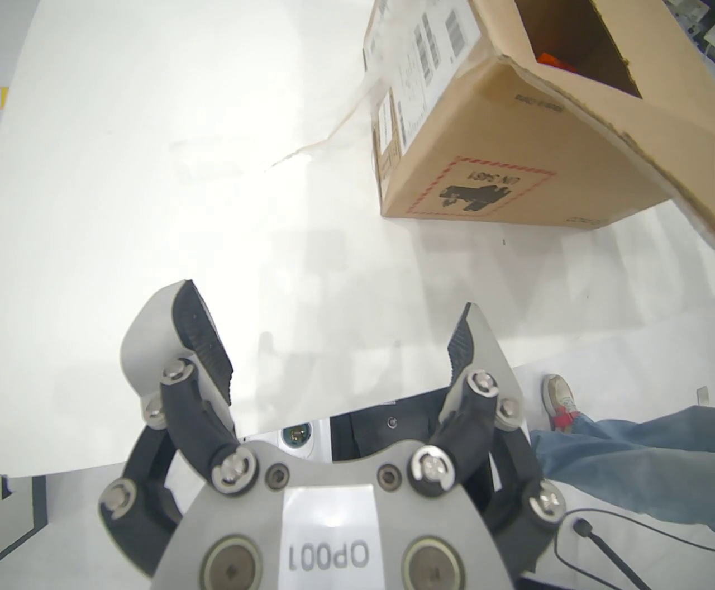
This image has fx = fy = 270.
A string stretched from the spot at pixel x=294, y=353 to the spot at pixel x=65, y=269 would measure 208 millimeters.
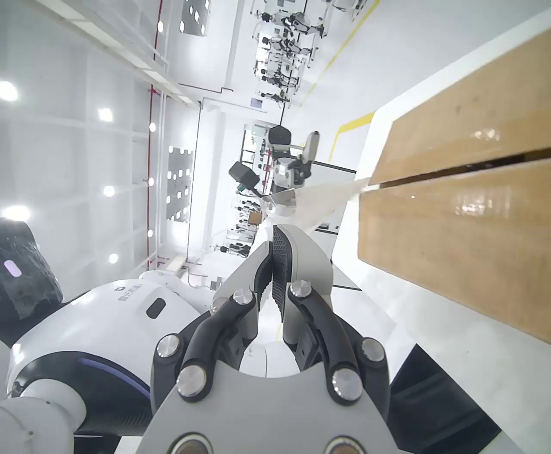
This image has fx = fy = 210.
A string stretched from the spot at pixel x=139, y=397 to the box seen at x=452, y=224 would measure 487 millimeters.
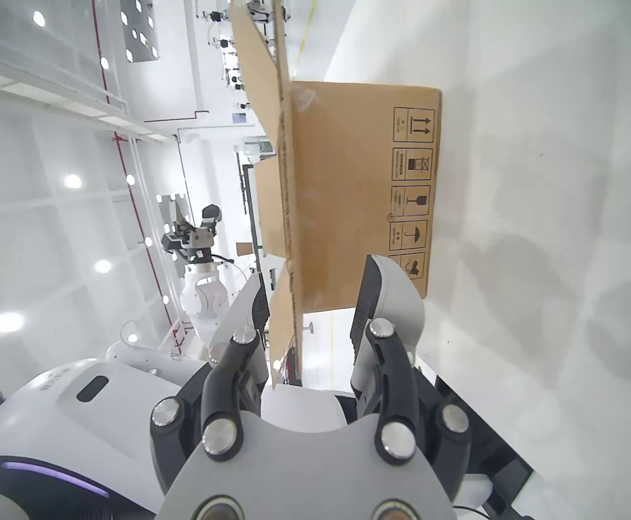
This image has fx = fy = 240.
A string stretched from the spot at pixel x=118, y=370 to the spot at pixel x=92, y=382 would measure 46 millimeters.
